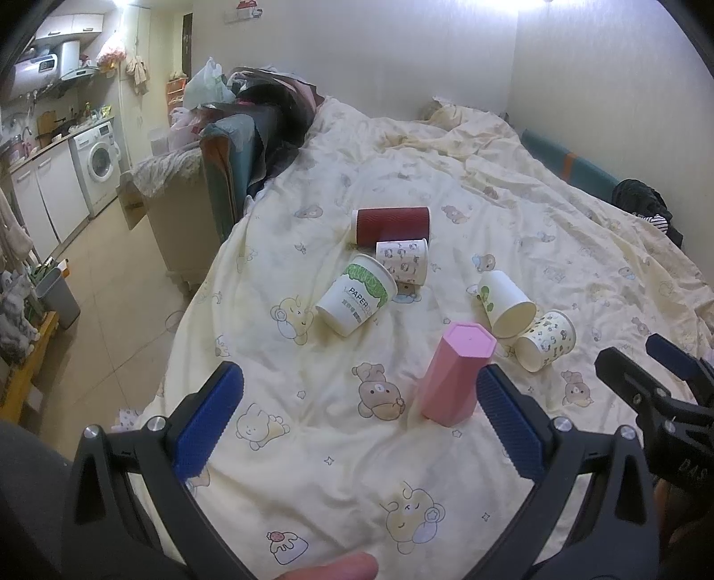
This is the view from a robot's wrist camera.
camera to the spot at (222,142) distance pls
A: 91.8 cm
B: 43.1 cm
B: 43.1 cm
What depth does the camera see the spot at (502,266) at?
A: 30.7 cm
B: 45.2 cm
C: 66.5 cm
B: 45.2 cm
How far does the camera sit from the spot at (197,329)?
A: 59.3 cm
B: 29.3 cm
B: 29.3 cm
